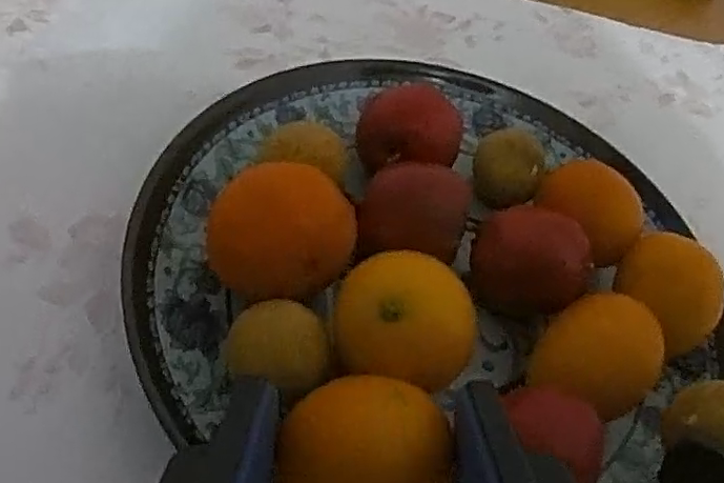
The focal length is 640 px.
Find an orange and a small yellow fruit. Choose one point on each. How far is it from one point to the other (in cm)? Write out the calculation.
Orange: at (366, 459), depth ≈ 10.8 cm
Small yellow fruit: at (302, 141), depth ≈ 17.3 cm
Difference in the image plane ≈ 6.6 cm
Depth difference = 17.3 - 10.8 = 6.5 cm
Straight-line distance = sqrt(difference in the image plane^2 + depth difference^2) = sqrt(6.6^2 + 6.5^2) = 9.3 cm
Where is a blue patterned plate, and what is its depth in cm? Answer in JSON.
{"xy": [179, 312], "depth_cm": 14.9}
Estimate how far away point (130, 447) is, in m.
0.134
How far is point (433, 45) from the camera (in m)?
0.272
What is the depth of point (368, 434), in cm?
11.0
